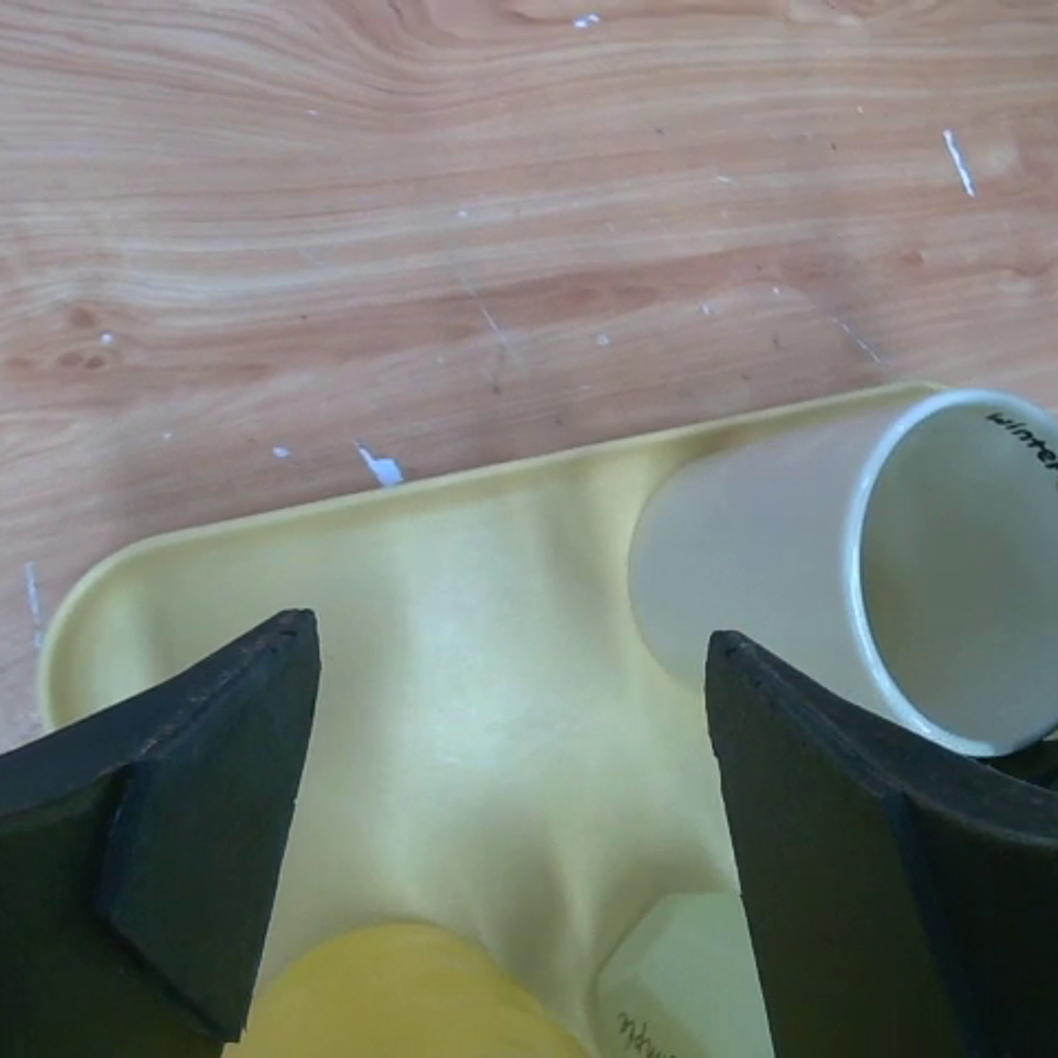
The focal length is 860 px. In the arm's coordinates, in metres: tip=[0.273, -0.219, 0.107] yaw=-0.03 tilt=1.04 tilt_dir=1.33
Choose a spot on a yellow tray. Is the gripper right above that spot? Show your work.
Yellow tray: pixel (512, 787)
Going straight down, the gripper lands at: (398, 643)
Gap right in the image ≈ 0.035 m
Gap up in the image ≈ -0.039 m
Image right, in the arm's axes = (cos(yaw), sin(yaw)) = (cos(-0.03), sin(-0.03)) = (1.000, -0.030)
Image up, in the arm's axes = (-sin(yaw), cos(yaw)) = (0.030, 1.000)
Move = gap right * image right + gap up * image up = 0.035 * (1.000, -0.030) + (-0.039) * (0.030, 1.000) = (0.034, -0.040) m
Target = tip + move = (0.273, -0.219) + (0.034, -0.040) = (0.307, -0.259) m
Length of the move = sqrt(0.034^2 + (-0.040)^2) = 0.052 m
Lined up (within 0.02 m)? 0.052 >= 0.02, so no
